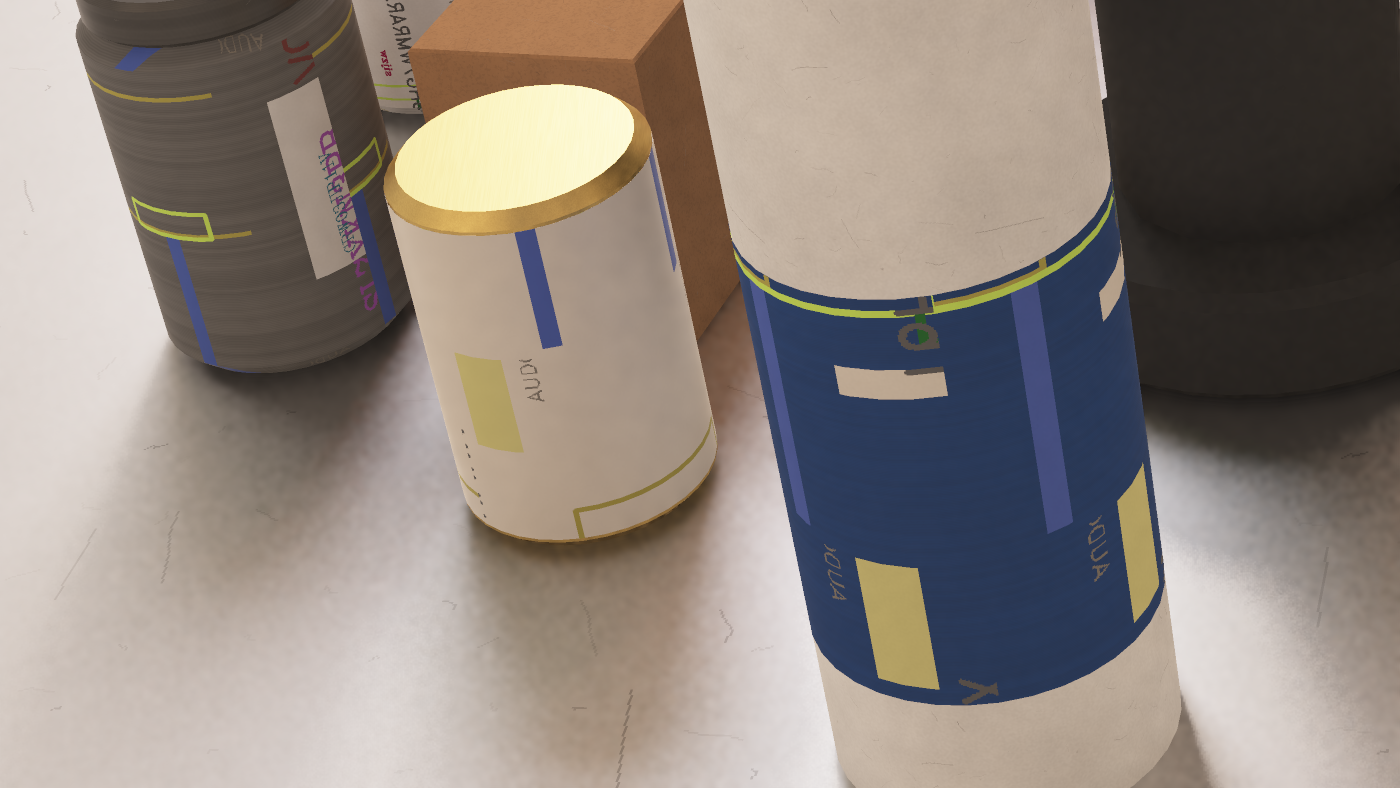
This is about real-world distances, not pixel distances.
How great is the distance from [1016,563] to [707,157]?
0.277m

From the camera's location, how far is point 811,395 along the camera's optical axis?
0.804 meters

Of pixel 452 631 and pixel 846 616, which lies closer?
pixel 846 616

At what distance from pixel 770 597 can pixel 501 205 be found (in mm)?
128

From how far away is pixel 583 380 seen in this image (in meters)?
0.957

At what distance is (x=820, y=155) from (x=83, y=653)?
32.7 cm

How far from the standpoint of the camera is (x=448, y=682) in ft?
3.114

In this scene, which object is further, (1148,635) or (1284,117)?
(1284,117)

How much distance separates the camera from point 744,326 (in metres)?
1.069

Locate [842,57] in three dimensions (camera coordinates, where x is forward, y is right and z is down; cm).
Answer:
(74.4, 3.0, -7.0)

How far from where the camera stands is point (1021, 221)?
0.772 m

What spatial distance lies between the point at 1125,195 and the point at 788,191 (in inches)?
10.79

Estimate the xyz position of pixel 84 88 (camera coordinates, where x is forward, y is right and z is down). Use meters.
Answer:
(1.280, -0.222, -0.110)

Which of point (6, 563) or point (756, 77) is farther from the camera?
point (6, 563)

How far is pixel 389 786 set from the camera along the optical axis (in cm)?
91.7

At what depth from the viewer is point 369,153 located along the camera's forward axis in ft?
3.528

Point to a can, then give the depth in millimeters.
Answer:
(553, 312), 944 millimeters

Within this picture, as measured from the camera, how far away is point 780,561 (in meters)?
0.968
